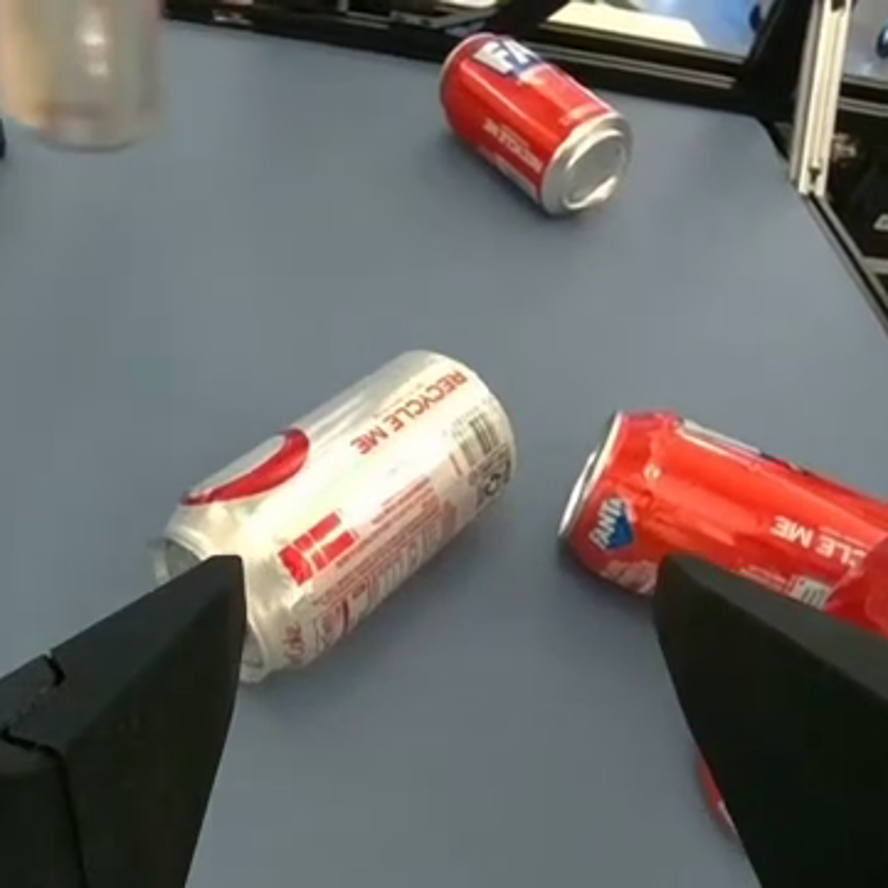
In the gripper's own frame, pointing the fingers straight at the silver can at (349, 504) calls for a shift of 2 cm left and 4 cm down.
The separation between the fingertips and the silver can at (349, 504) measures 13 cm.
